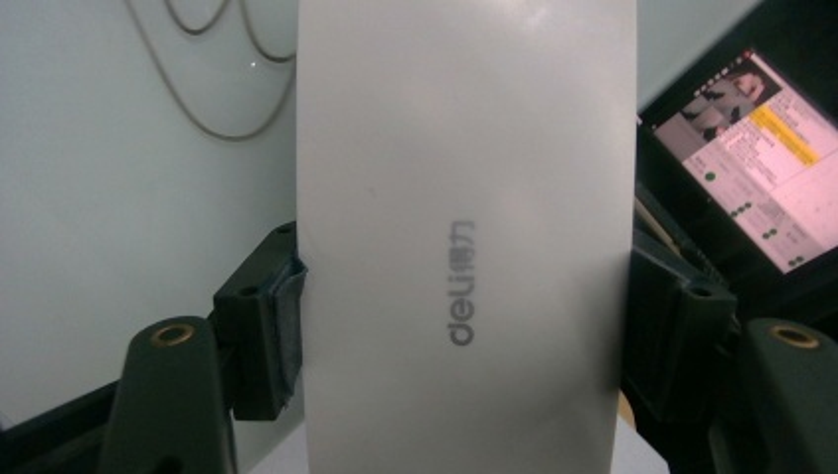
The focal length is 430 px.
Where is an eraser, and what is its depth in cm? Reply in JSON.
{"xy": [465, 198], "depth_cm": 8.2}
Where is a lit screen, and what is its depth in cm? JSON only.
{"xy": [759, 168], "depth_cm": 122.2}
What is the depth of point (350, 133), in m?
0.081
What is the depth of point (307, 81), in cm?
8.0
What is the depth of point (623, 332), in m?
0.085
